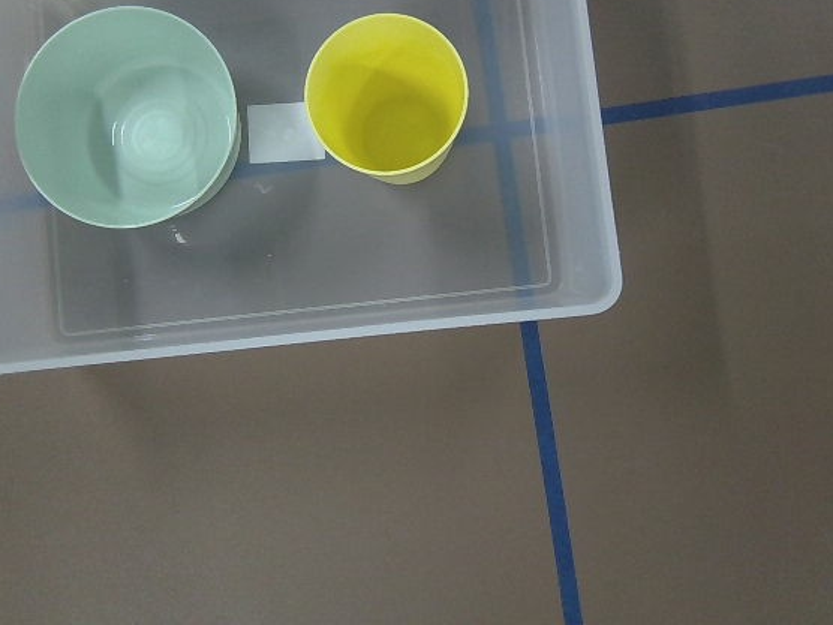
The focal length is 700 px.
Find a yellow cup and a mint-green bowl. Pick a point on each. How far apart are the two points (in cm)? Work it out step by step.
Yellow cup: pixel (387, 84), depth ≈ 39.5 cm
Mint-green bowl: pixel (126, 122), depth ≈ 41.7 cm
Gap across the image ≈ 15.8 cm
Depth gap = 41.7 - 39.5 = 2.2 cm
Straight-line distance = √(gap across the image² + depth gap²) = √(15.8² + 2.2²) = 16.0 cm
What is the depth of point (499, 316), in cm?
30.3
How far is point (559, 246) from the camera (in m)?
0.398
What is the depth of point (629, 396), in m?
0.396
